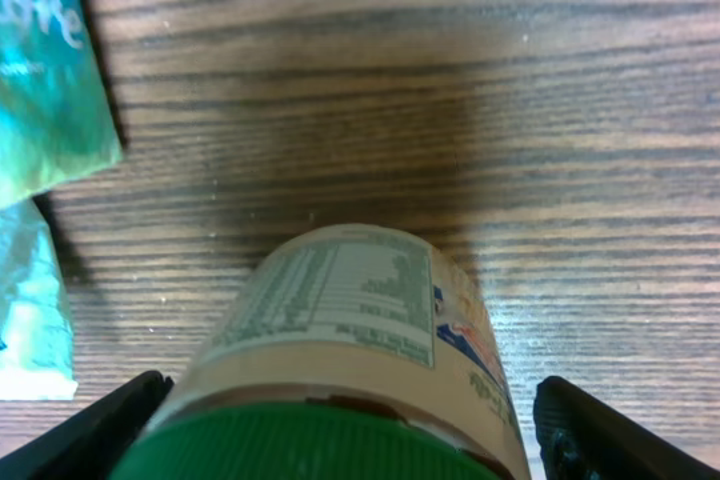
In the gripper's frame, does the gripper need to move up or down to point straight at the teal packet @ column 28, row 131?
Up.

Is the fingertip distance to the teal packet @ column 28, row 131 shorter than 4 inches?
Yes.

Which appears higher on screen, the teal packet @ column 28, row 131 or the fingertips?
The teal packet @ column 28, row 131.

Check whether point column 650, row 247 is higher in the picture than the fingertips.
Yes.

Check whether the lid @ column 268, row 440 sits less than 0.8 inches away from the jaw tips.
No.

